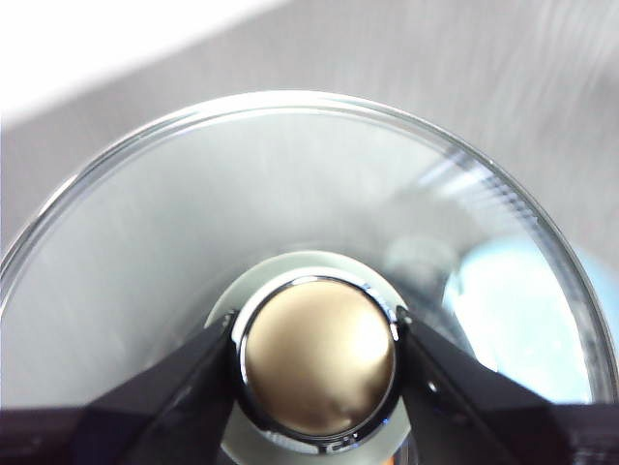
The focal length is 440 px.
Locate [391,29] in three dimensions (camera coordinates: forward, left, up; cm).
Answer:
(70.1, -11.8, 32.3)

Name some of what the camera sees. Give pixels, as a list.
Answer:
- glass lid (291, 185)

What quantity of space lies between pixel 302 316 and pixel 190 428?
0.034 metres

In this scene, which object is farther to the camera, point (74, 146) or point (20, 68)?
point (74, 146)

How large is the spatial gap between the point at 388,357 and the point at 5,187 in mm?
605

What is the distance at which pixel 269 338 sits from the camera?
105 millimetres

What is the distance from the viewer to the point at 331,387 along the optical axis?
0.335ft

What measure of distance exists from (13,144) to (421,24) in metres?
0.621

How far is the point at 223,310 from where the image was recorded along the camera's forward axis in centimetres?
12.9

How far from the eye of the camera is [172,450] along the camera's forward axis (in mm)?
82

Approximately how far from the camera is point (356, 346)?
105 millimetres

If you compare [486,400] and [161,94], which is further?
[161,94]

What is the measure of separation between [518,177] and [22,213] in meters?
0.611

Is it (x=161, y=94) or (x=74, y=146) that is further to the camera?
(x=161, y=94)

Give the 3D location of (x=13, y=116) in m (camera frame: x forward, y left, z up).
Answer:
(0.564, 0.389, 0.149)

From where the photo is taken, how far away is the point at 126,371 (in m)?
0.453

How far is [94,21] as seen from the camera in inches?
21.43

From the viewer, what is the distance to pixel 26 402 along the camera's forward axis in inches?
18.20
